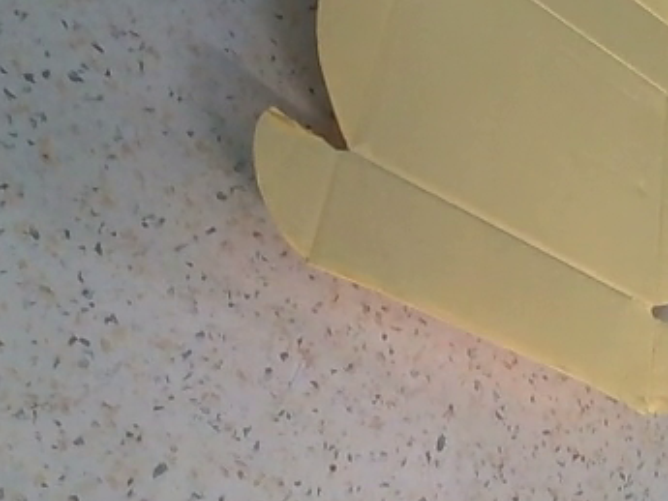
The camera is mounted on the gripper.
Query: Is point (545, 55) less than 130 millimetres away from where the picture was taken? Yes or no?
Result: no
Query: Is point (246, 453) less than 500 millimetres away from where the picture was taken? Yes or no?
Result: yes
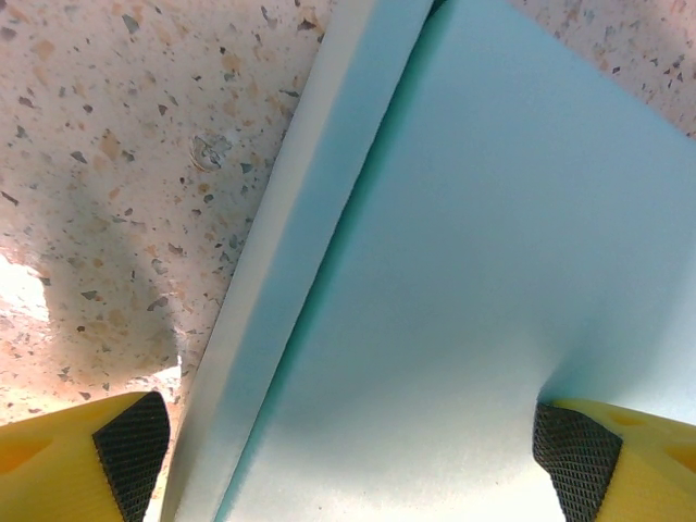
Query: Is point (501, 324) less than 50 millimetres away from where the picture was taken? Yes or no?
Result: no
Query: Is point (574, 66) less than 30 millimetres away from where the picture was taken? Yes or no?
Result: no
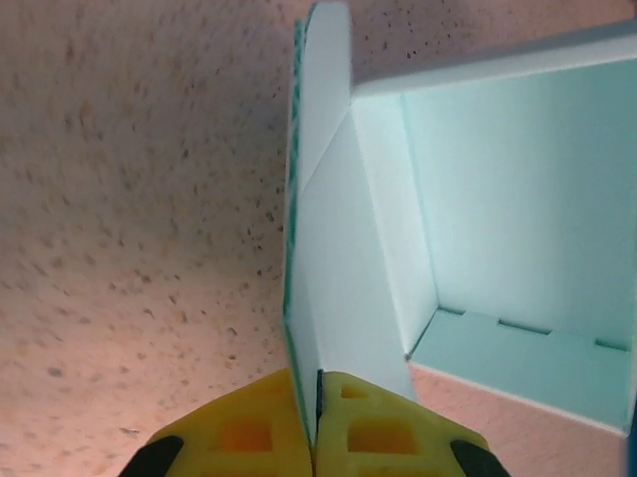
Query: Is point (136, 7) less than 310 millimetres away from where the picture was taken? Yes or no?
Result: yes
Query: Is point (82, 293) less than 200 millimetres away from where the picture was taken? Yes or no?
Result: yes
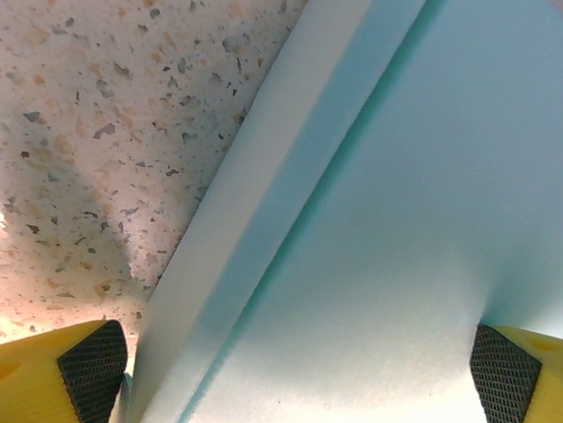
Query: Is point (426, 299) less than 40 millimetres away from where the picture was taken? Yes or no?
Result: no
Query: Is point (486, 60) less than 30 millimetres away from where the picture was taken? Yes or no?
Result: no
